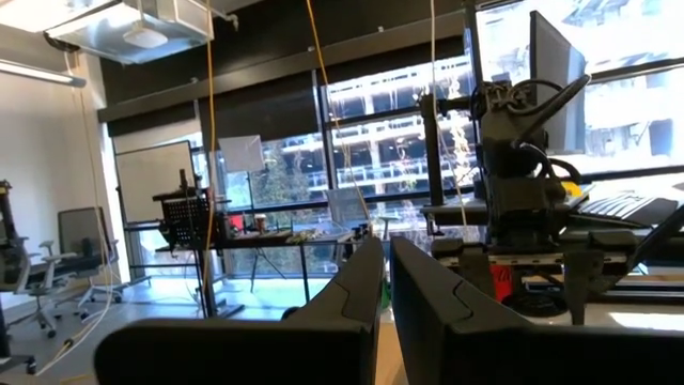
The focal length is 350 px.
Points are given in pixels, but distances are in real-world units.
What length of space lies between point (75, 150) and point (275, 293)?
287.4 centimetres

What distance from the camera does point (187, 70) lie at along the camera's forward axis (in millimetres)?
3762

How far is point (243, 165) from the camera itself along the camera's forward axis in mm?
3494

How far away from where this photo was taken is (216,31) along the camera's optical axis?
3.640 metres

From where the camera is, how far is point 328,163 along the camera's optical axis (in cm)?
348.1

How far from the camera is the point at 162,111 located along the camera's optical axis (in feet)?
12.889

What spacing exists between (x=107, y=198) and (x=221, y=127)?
179.3 cm

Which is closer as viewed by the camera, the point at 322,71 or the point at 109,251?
the point at 322,71

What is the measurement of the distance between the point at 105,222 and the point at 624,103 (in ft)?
17.747

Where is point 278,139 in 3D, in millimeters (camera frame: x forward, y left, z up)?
(3601, 693, 590)

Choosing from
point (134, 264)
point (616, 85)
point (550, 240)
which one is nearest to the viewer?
point (550, 240)

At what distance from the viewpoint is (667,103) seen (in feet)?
8.766

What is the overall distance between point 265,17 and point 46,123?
2663 mm

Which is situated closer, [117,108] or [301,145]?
[301,145]

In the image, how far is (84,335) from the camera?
3.286m

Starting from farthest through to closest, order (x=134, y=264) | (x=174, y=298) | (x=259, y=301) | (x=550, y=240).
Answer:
(x=134, y=264), (x=174, y=298), (x=259, y=301), (x=550, y=240)

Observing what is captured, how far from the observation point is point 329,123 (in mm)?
3441

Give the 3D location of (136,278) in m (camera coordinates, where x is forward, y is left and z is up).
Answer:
(4.120, 2.507, -0.988)

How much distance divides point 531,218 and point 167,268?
428.6 centimetres

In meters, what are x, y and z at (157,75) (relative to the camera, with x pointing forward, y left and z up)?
(3.887, 2.123, 1.369)

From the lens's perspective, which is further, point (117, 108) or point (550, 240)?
point (117, 108)

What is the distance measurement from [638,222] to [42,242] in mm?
4895

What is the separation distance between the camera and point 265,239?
249.8cm
